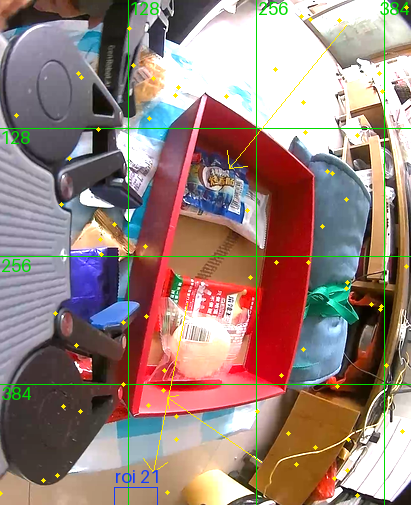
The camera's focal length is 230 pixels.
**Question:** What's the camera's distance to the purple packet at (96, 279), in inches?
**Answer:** 6.8 inches

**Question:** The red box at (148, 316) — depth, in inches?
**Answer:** 5.9 inches

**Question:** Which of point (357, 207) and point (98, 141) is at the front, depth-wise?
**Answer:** point (98, 141)

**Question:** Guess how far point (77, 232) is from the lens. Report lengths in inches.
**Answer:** 7.3 inches

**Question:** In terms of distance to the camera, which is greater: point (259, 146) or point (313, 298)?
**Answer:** point (313, 298)

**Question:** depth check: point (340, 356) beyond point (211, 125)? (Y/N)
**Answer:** Y

